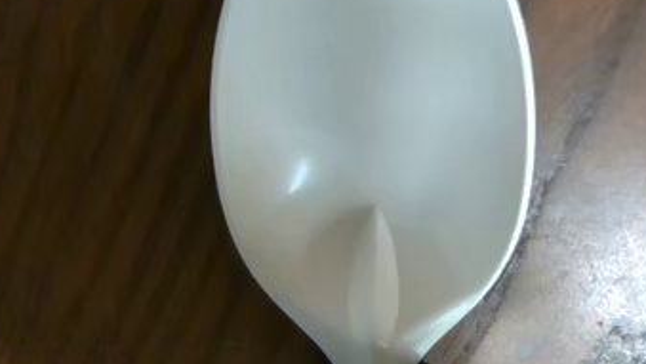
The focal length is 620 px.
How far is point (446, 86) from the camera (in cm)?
7.8
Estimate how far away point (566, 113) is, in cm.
7.9
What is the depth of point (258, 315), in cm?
9.0
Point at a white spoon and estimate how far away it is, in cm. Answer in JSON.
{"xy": [374, 77], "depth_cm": 7.7}
